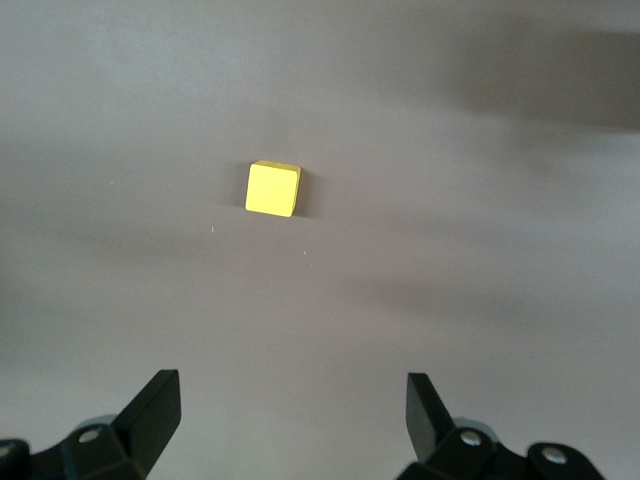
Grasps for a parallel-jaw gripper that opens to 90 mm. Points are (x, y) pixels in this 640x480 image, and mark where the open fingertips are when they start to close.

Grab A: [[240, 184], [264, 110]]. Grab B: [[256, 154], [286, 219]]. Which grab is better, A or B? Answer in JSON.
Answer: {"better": "B", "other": "slips"}

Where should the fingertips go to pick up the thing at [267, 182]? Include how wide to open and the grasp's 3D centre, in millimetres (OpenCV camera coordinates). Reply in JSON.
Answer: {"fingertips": [[244, 180], [307, 192]], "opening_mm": 71, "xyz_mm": [-52, -61, 432]}

